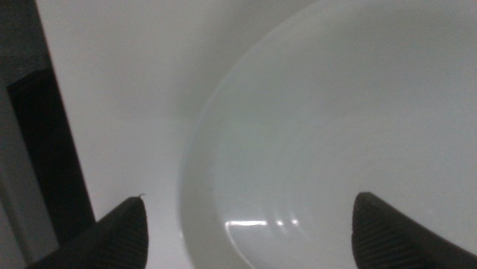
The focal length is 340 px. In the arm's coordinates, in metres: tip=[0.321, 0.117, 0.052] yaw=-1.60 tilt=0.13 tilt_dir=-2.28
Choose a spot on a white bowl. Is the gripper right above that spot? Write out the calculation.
White bowl: pixel (338, 118)
Spot straight below the gripper: (238, 167)
Offset right in the image: about 0.044 m
Offset up in the image: about 0.022 m
Image right, in the arm's axes = (cos(yaw), sin(yaw)) = (cos(-1.60), sin(-1.60)) = (-0.029, -1.000)
Image up, in the arm's axes = (-sin(yaw), cos(yaw)) = (1.000, -0.029)
Move = offset right * image right + offset up * image up = 0.044 * (-0.029, -1.000) + 0.022 * (1.000, -0.029) = (0.021, -0.045) m
New position = tip + move = (0.321, 0.117) + (0.021, -0.045) = (0.342, 0.072) m
Length of the move = sqrt(0.021^2 + (-0.045)^2) = 0.050 m
Lined up (within 0.02 m)? 0.050 >= 0.02, so no
